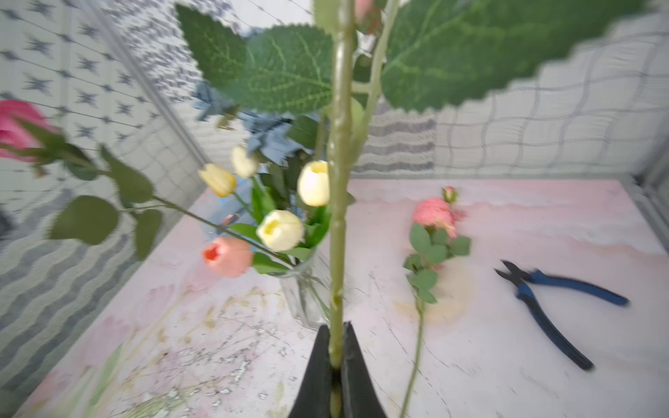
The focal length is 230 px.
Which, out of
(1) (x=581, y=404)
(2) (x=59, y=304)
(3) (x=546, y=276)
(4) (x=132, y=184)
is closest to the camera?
(4) (x=132, y=184)

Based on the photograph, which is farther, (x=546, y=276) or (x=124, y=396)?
(x=124, y=396)

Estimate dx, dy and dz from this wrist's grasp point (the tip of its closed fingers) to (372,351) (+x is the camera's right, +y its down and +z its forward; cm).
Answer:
(6.6, 17.3, 28.5)

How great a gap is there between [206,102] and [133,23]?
589 millimetres

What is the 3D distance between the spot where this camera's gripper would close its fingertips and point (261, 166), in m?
0.27

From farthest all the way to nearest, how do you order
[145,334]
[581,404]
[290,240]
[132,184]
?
[145,334], [581,404], [132,184], [290,240]

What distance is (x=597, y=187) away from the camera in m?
0.46

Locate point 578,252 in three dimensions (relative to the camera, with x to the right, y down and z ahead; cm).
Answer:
(42.0, 7.6, 39.6)

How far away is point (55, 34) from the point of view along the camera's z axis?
54.3cm

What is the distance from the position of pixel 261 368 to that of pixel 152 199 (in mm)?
317

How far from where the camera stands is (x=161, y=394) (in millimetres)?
424

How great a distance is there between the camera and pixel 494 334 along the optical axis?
352 millimetres

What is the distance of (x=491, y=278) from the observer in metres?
0.41

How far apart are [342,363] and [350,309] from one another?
1.261 ft

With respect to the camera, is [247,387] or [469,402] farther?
[247,387]

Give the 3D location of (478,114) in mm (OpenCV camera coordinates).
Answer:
(310, -176, 491)

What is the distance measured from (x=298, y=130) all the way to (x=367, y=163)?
18.16 inches

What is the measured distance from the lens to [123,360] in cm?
48.9

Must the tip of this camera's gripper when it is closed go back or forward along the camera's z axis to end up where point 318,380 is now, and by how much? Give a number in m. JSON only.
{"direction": "back", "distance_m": 0.029}

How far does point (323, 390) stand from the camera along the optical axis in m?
0.06

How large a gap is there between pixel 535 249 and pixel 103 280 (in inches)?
40.47

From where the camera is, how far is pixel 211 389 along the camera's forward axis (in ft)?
1.33

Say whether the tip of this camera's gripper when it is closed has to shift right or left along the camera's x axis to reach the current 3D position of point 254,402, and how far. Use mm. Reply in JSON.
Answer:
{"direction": "left", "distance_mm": 124}

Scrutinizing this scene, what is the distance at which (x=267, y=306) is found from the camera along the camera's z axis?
0.48m

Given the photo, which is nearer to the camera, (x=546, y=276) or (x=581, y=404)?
(x=581, y=404)

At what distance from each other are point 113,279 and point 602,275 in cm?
109.3

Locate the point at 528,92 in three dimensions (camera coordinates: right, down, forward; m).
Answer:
(0.373, -0.197, 0.441)
